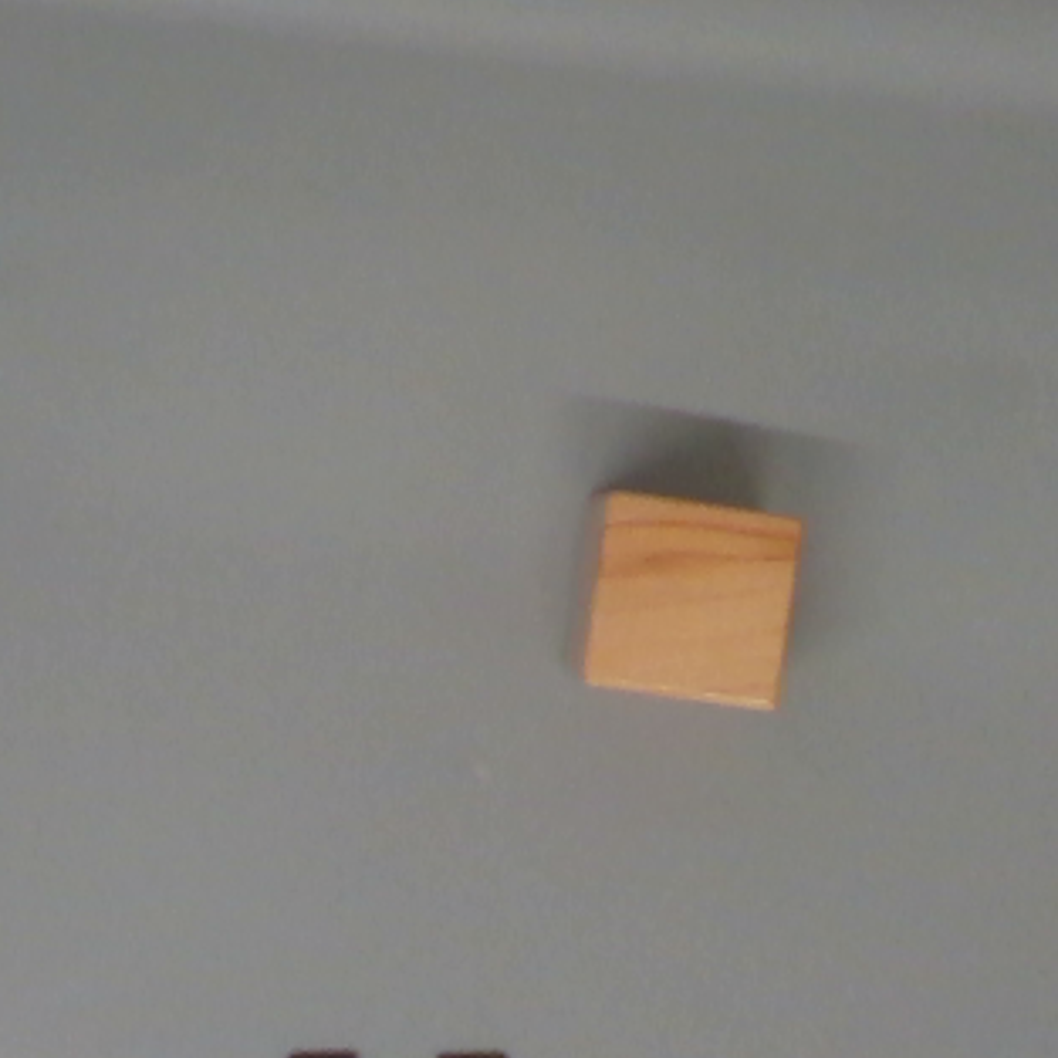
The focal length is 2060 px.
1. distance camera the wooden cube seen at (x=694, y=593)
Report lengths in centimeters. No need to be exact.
46
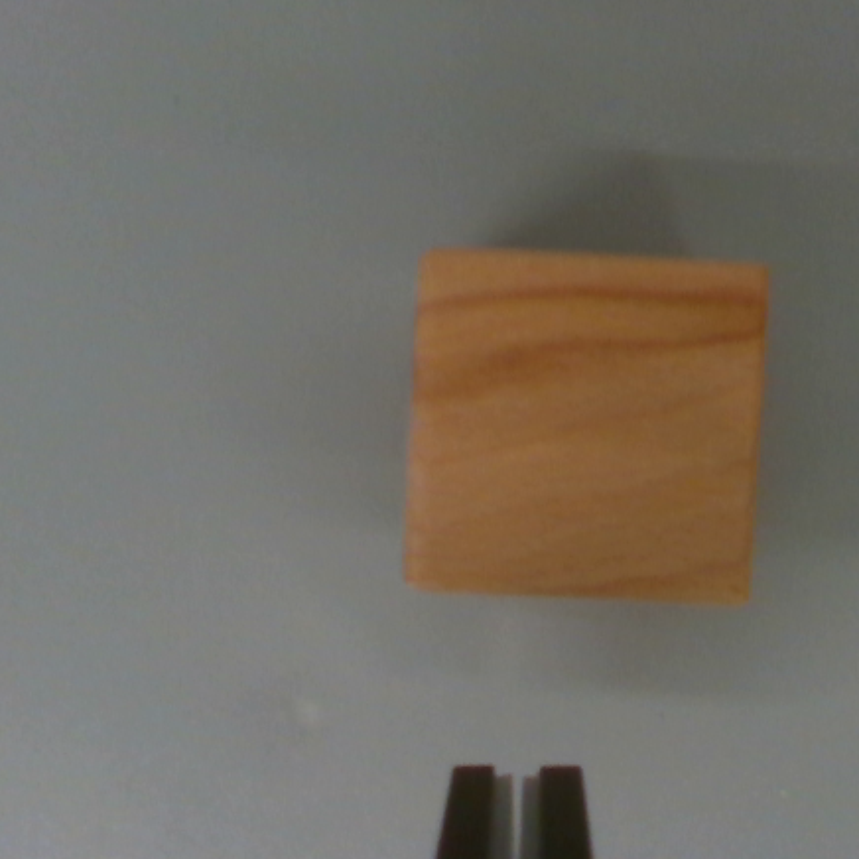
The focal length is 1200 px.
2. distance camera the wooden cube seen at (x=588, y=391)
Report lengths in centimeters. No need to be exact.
15
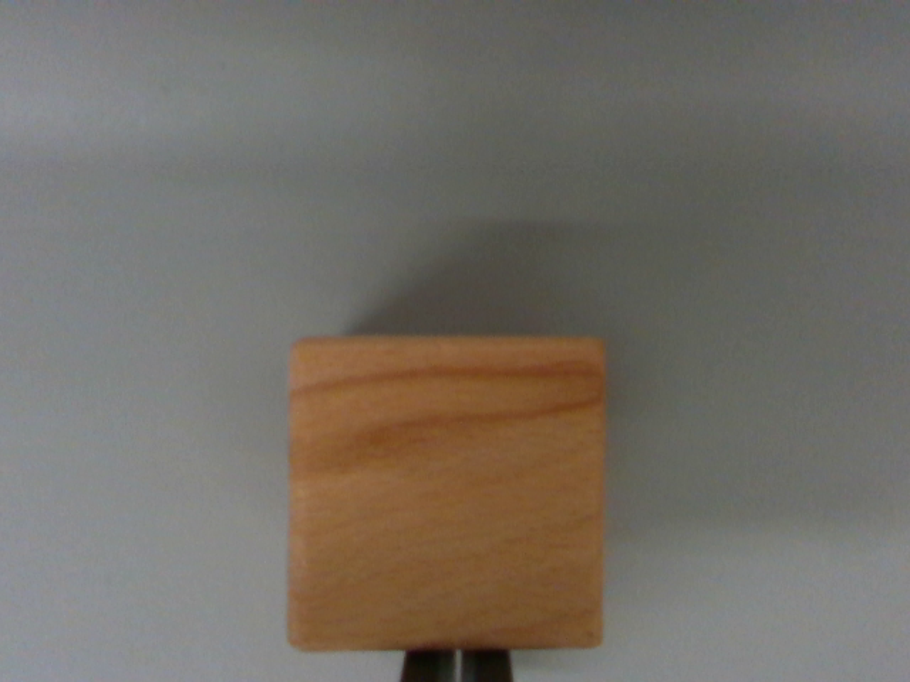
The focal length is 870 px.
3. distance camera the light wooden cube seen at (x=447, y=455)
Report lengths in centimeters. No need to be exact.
12
